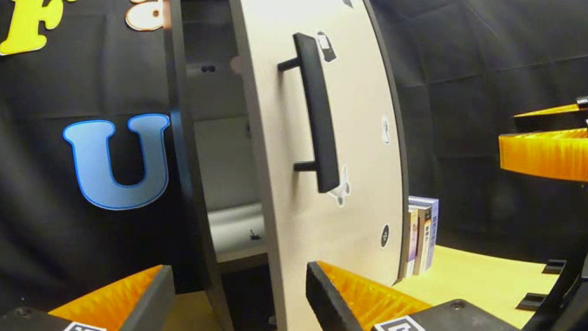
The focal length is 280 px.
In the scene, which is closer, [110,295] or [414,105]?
[110,295]

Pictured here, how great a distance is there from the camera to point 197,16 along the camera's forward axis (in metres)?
0.601

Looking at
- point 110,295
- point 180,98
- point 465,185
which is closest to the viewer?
point 110,295

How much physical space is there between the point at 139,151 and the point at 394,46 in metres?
1.270

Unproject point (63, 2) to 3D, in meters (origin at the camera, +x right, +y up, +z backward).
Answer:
(-0.755, 0.626, -0.540)

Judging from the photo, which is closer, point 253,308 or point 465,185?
point 253,308

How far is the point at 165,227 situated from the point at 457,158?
1.198m

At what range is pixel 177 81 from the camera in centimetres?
32.5

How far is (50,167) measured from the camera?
0.576 meters

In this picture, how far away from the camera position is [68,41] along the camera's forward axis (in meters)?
0.574

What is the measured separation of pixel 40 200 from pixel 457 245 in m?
1.636

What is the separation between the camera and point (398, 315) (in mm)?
92

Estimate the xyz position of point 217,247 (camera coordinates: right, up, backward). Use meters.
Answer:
(-0.116, -0.152, -0.416)

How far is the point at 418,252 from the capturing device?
0.731 meters

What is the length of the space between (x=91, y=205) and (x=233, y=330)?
572 millimetres

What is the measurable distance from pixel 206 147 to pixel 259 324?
46.3cm

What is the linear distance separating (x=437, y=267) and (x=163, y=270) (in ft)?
2.787

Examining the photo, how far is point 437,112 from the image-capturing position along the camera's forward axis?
1.148 meters

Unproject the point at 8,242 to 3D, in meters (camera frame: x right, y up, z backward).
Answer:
(-0.840, -0.322, -0.483)

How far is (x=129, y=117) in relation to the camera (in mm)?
697

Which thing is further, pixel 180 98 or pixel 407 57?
pixel 407 57

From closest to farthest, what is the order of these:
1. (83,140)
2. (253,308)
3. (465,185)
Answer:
(253,308) < (83,140) < (465,185)

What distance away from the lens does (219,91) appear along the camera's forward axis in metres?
0.642
